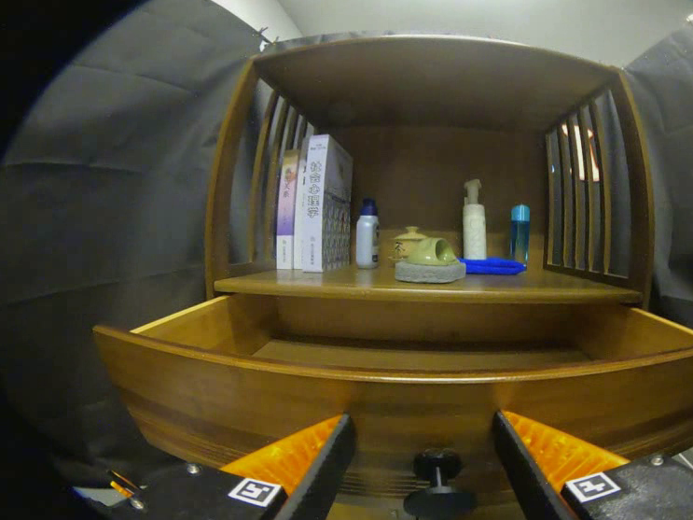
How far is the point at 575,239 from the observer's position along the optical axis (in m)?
0.429

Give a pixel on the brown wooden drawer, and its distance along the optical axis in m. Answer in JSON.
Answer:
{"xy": [420, 387], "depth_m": 0.127}

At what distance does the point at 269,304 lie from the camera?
45.5 centimetres

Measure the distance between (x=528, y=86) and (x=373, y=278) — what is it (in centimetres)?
44.3

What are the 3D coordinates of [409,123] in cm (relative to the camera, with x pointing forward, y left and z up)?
(61.9, -12.3, 35.7)

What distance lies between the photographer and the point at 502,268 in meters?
0.445

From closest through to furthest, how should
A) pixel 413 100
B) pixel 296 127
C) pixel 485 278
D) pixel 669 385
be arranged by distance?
pixel 669 385, pixel 485 278, pixel 413 100, pixel 296 127

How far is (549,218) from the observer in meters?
0.544

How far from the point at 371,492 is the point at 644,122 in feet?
5.437

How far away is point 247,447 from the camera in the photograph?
0.486ft

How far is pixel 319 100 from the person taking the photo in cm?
51.9

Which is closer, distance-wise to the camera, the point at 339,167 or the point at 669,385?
the point at 669,385

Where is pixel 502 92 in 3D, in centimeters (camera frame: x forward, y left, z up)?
(40.8, -24.3, 34.8)

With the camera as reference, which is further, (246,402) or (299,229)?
(299,229)

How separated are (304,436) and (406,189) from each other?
0.603 metres

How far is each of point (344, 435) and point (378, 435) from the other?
22 mm

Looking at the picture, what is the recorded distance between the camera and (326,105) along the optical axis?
0.540 metres

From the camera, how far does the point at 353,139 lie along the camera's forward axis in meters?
0.660
